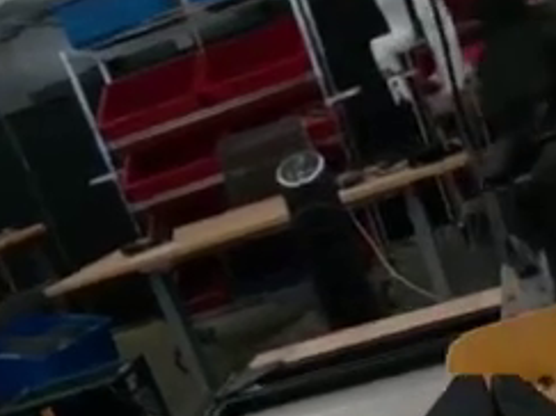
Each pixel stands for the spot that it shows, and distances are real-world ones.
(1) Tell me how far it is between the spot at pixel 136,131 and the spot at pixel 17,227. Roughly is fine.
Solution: The vector from the spot at pixel 136,131 to the spot at pixel 17,227 has a length of 1.1 m.
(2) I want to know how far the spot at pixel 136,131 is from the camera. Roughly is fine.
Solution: Judging by eye, the spot at pixel 136,131 is 4.0 m from the camera.
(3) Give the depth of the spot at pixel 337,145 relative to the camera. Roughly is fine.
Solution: From the lens, the spot at pixel 337,145 is about 3.7 m away.
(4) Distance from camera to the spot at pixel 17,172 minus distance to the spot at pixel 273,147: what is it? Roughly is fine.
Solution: In this image, the spot at pixel 17,172 is behind the spot at pixel 273,147 by roughly 0.8 m.
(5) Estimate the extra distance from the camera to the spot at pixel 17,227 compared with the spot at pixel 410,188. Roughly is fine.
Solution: The distance from the camera to the spot at pixel 17,227 exceeds that to the spot at pixel 410,188 by 1.5 m.
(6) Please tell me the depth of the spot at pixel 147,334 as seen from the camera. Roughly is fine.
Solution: Looking through the camera, the spot at pixel 147,334 is about 4.0 m away.
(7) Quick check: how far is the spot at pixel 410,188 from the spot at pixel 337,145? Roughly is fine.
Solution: The actual distance between the spot at pixel 410,188 and the spot at pixel 337,145 is close to 0.7 m.
